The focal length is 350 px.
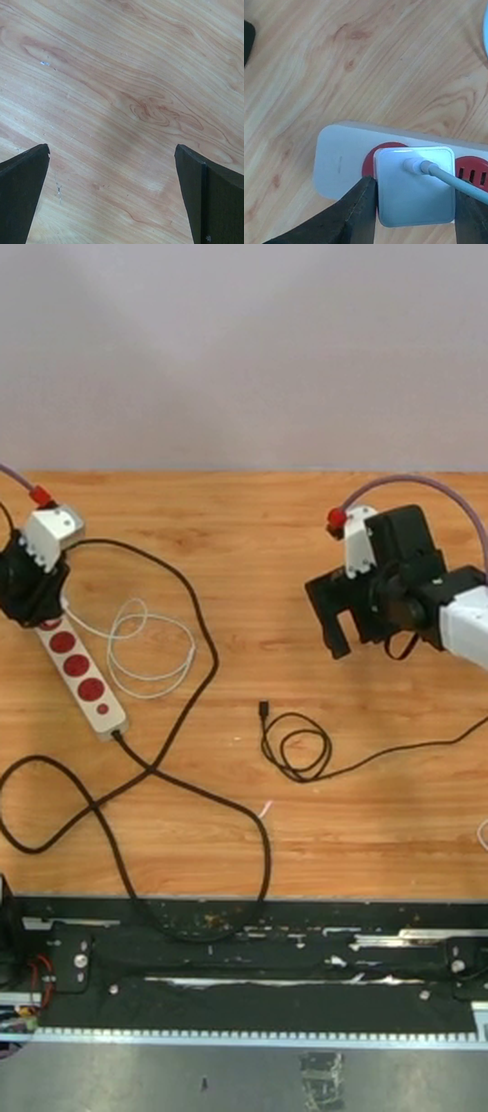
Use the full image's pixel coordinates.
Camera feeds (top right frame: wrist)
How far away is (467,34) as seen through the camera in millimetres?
211

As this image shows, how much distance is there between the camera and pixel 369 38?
0.228 metres

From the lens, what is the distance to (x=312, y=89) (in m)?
0.240

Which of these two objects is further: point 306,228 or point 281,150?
point 281,150

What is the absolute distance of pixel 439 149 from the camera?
13.8 centimetres

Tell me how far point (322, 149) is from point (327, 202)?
5.1 centimetres

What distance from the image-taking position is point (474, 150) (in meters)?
0.188

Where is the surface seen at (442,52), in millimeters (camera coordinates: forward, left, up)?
(216, -49, 44)

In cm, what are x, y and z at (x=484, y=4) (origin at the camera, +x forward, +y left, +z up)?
(20.8, -7.3, 7.3)

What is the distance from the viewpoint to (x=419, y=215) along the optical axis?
0.137 metres

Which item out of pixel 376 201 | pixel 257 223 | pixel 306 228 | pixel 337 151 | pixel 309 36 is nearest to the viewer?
pixel 306 228

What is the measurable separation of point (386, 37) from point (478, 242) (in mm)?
166

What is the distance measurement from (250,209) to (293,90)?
0.301ft

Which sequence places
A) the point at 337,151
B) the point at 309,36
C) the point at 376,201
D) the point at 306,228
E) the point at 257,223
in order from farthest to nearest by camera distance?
the point at 257,223 → the point at 309,36 → the point at 337,151 → the point at 376,201 → the point at 306,228

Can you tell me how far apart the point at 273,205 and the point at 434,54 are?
0.502 feet

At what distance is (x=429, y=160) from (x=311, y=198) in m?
0.132

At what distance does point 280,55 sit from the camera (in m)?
0.244

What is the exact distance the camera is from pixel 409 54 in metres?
0.221

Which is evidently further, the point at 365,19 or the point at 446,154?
the point at 365,19

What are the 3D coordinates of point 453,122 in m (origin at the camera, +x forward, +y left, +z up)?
(0.218, -0.057, -0.001)

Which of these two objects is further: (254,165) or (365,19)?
(254,165)

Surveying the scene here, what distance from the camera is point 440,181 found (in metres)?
0.136

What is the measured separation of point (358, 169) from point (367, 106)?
0.047 metres
